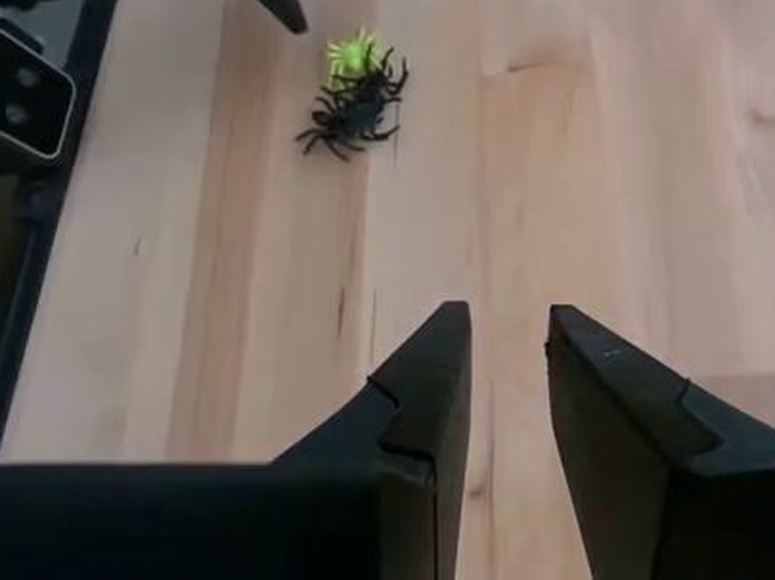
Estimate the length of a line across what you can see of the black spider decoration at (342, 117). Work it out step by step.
Real size: about 4.8 cm
Opposite edges: (301, 140), (405, 83)
Size in pixels = sqrt((405 - 301)^2 + (140 - 83)^2) = 119 px
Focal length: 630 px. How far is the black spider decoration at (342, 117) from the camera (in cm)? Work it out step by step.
Depth = focal length * real size / size in pixels = 630 * 4.8 / 119 = 25.4 cm
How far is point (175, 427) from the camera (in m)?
0.217
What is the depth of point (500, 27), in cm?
25.4
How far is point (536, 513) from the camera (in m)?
0.182
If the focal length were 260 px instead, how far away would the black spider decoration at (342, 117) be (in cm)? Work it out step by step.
Depth = focal length * real size / size in pixels = 260 * 4.8 / 119 = 10.5 cm
